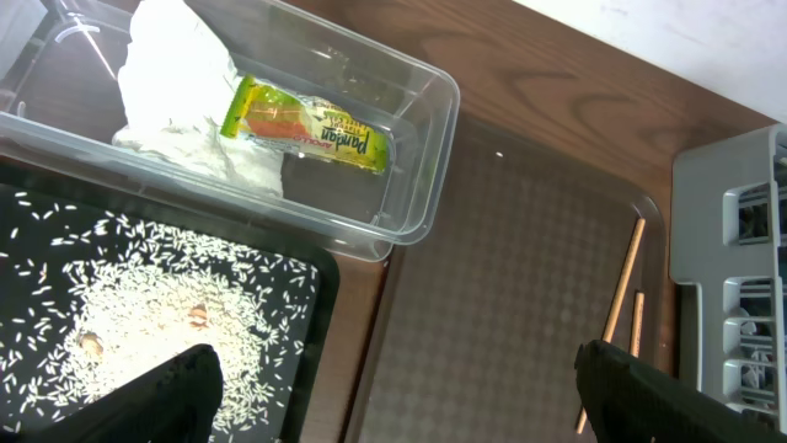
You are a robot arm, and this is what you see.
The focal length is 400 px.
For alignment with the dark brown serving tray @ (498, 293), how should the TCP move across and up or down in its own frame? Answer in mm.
99 mm to the right, 159 mm down

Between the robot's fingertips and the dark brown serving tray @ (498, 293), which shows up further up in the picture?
the dark brown serving tray @ (498, 293)

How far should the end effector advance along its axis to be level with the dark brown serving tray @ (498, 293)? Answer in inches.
~9.7 in

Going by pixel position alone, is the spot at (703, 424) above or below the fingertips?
below

